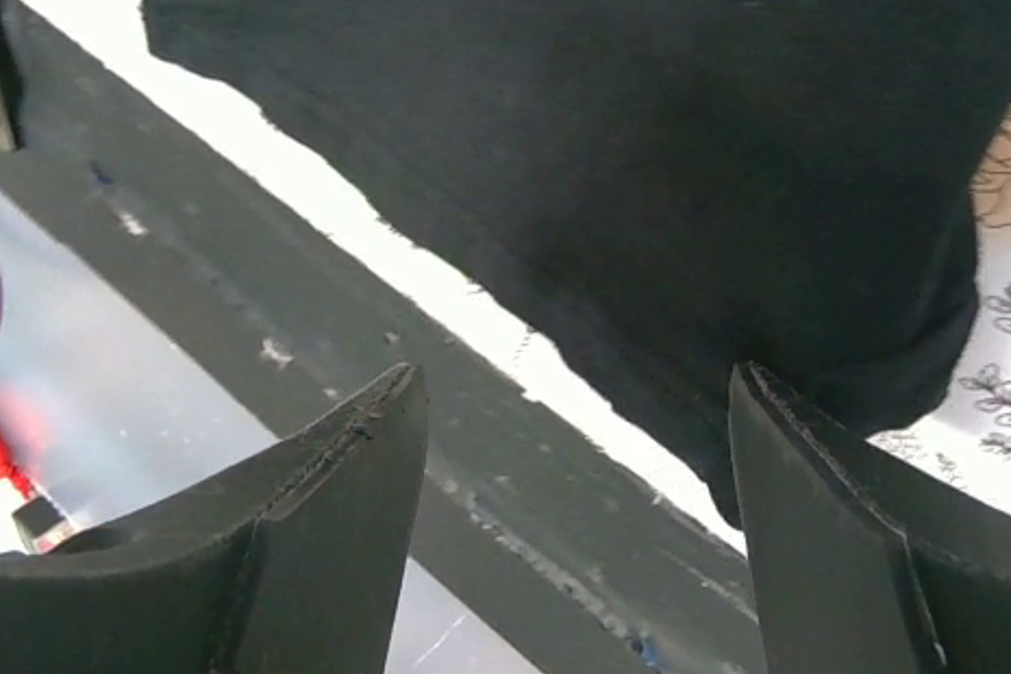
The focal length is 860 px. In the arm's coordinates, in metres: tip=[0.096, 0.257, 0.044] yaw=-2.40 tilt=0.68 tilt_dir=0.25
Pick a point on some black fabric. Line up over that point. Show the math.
Black fabric: pixel (664, 27)
Spot straight below the gripper: (663, 307)
Error right in the picture ≈ -0.002 m
Error up in the picture ≈ 0.055 m
Picture right, in the arm's axes = (cos(yaw), sin(yaw)) = (cos(-2.40), sin(-2.40)) = (-0.737, -0.675)
Picture up, in the arm's axes = (-sin(yaw), cos(yaw)) = (0.675, -0.737)
Move = error right · picture right + error up · picture up = -0.002 · (-0.737, -0.675) + 0.055 · (0.675, -0.737) = (0.039, -0.039) m
Target = tip + move = (0.096, 0.257) + (0.039, -0.039) = (0.135, 0.218) m
Length of the move = √(0.039² + (-0.039)²) = 0.055 m
Already lined up (within 0.02 m)? 0.055 ≥ 0.02, so no
